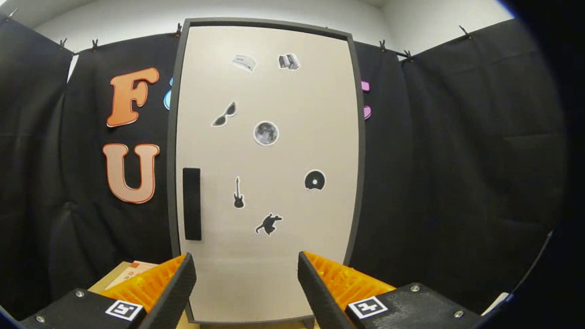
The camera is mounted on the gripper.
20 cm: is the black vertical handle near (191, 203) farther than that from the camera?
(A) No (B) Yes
(B)
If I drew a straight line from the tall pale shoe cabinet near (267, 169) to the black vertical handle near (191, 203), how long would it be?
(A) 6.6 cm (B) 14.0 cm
(B)
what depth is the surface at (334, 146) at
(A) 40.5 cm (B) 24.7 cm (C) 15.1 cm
(A)
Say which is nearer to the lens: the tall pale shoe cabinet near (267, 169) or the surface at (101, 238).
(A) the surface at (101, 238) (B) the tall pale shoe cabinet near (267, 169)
(B)
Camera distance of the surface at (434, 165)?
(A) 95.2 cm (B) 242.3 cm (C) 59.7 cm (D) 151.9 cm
(A)
